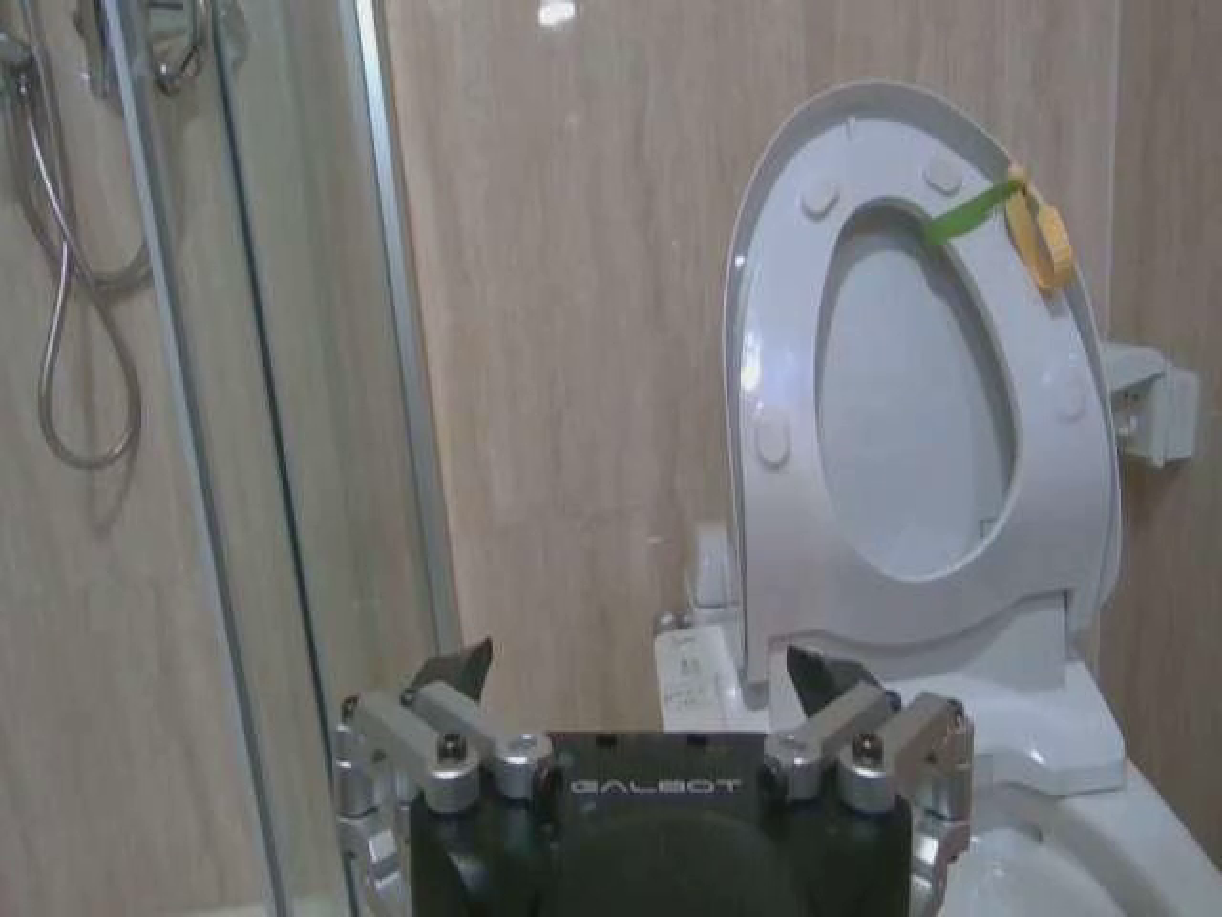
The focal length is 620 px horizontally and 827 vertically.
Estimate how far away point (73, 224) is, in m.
0.924
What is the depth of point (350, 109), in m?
0.873
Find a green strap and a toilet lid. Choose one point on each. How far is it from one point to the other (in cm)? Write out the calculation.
Green strap: pixel (974, 211), depth ≈ 63.8 cm
Toilet lid: pixel (927, 491), depth ≈ 69.3 cm
Gap across the image ≈ 22.1 cm
Depth gap = 69.3 − 63.8 = 5.5 cm
Total distance = √(gap across the image² + depth gap²) = √(22.1² + 5.5²) = 22.8 cm
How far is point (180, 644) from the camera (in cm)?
101.0
